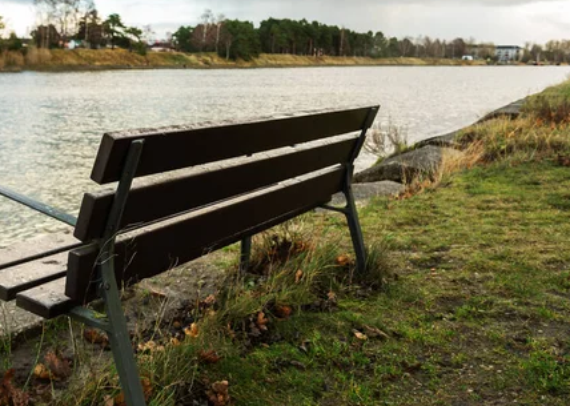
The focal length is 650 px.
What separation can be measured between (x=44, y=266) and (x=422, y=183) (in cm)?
582

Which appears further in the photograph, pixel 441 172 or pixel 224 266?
pixel 441 172

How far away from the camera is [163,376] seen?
8.67 ft

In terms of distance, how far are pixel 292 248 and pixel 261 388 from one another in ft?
5.17

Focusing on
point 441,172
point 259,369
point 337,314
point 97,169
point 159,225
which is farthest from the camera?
point 441,172

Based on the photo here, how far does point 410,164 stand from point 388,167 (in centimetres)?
32

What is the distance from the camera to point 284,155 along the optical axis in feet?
10.8

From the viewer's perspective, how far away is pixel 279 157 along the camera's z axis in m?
3.23

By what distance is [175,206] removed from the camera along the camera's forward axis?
251 centimetres

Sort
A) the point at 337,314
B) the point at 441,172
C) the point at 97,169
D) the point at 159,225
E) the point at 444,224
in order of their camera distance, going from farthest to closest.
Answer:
the point at 441,172
the point at 444,224
the point at 337,314
the point at 159,225
the point at 97,169

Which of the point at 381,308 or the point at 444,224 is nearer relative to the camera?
the point at 381,308

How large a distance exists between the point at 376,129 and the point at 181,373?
13.1 meters

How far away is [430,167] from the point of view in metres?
8.79

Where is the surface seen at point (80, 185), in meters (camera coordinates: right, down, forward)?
(-3.34, -0.28, 10.50)

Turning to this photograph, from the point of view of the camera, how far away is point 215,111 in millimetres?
24638

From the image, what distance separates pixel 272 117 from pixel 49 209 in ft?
3.57

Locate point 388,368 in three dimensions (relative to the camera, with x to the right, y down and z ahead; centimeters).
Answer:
(49, 79, 311)

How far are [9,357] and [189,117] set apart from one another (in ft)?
63.0

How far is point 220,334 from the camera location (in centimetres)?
320

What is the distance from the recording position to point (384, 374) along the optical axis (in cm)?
306

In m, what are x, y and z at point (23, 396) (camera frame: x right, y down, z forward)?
(-1.01, 0.74, 2.45)

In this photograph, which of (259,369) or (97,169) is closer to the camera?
(97,169)

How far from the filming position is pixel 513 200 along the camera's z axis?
22.2ft
